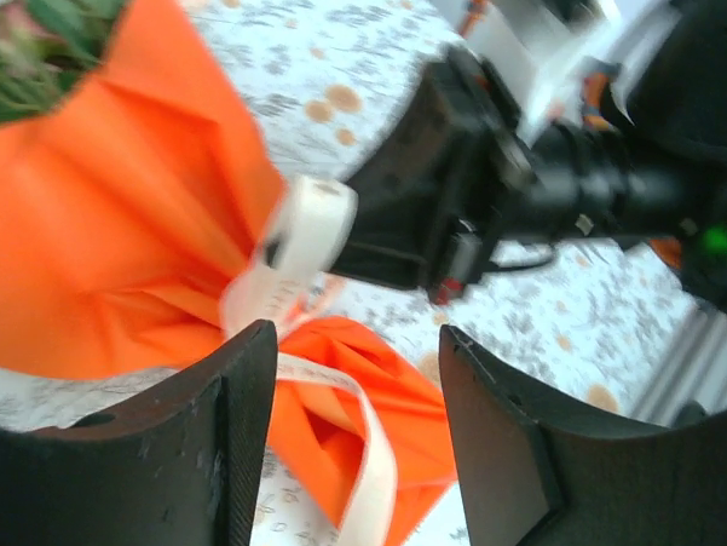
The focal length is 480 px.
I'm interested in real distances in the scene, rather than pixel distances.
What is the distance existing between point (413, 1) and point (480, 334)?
19.08 inches

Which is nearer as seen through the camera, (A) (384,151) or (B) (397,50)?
(A) (384,151)

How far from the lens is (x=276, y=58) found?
19.46 inches

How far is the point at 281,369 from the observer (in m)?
0.269

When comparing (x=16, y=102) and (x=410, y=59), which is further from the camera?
(x=410, y=59)

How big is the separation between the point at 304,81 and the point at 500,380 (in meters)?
0.465

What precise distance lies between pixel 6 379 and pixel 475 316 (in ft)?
1.183

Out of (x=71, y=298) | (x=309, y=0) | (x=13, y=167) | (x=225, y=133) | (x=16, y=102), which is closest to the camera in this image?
(x=13, y=167)

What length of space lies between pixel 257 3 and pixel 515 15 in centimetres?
45.9

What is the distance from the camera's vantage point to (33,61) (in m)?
0.335

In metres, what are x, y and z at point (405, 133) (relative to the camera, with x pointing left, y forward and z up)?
(-0.018, 0.200, 0.059)

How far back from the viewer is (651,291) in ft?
1.862

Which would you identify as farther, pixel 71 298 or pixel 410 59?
pixel 410 59

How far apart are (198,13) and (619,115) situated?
43.5cm

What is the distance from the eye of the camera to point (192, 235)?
283 millimetres

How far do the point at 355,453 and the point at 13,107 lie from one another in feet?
1.111

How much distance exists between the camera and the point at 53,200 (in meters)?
0.257

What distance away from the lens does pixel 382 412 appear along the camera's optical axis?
29.8 centimetres

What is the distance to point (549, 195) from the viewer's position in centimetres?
20.1

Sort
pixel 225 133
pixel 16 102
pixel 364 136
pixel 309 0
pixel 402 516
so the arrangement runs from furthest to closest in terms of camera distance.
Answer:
pixel 309 0 > pixel 364 136 > pixel 16 102 > pixel 225 133 > pixel 402 516

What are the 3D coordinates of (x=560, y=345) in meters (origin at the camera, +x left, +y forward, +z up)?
(-0.194, 0.469, -0.071)

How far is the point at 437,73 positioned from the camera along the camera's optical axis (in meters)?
0.187

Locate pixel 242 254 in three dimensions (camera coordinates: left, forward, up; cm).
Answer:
(7.8, 30.4, 1.2)
